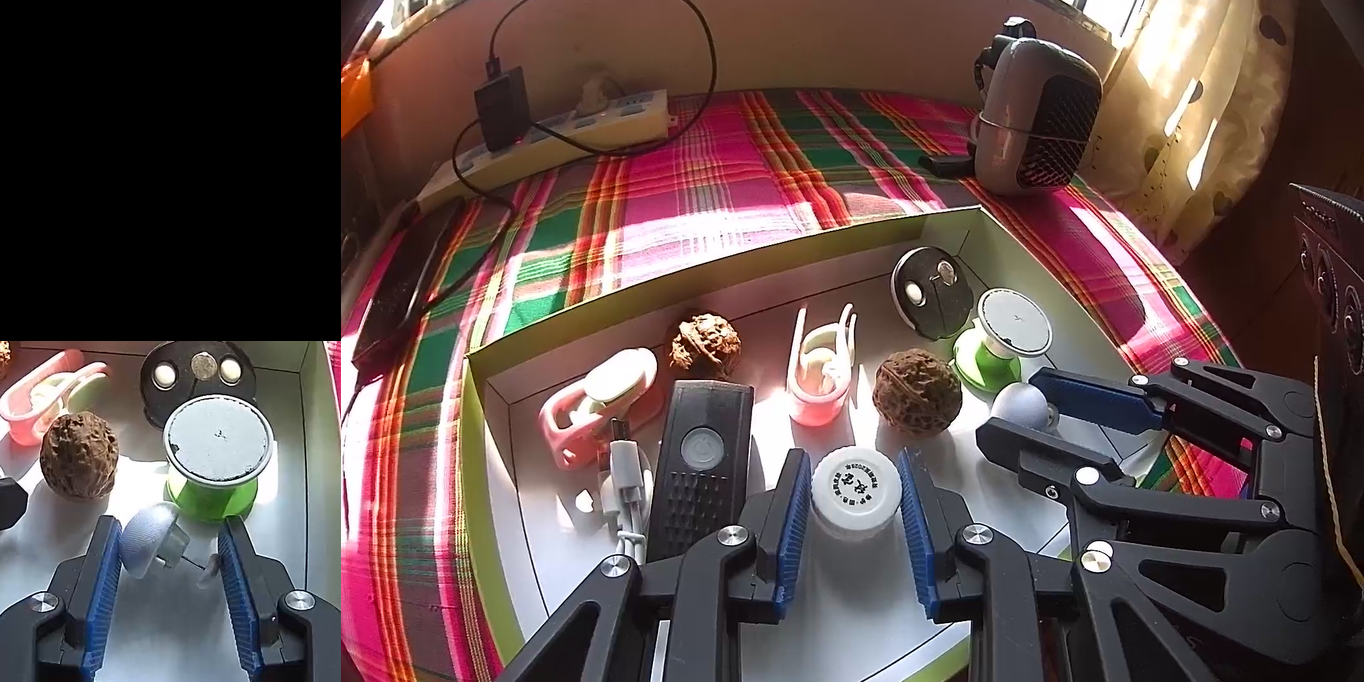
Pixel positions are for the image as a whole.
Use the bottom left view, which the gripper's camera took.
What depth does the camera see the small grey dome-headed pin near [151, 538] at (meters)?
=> 0.109 meters.
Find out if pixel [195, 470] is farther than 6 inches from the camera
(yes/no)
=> No.
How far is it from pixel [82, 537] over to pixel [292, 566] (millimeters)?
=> 75 millimeters.
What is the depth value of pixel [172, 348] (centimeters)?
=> 14.2 centimeters.
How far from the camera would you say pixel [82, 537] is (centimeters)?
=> 13.8 centimeters.
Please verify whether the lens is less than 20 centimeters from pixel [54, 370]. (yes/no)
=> Yes.
